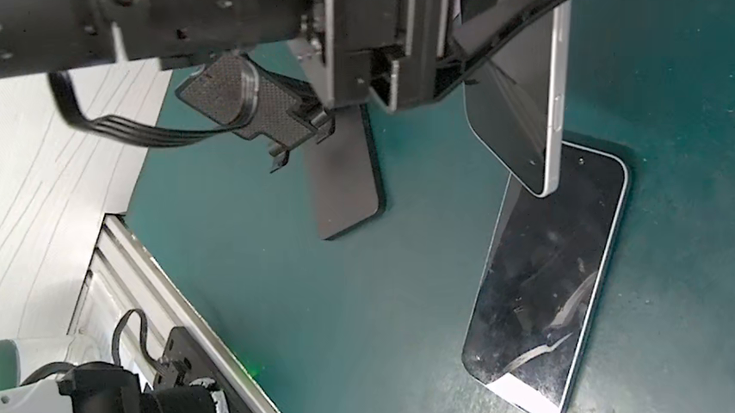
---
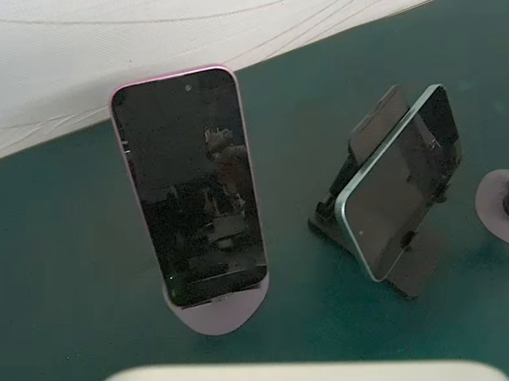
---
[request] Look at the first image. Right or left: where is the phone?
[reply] right
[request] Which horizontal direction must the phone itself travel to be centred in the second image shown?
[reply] right
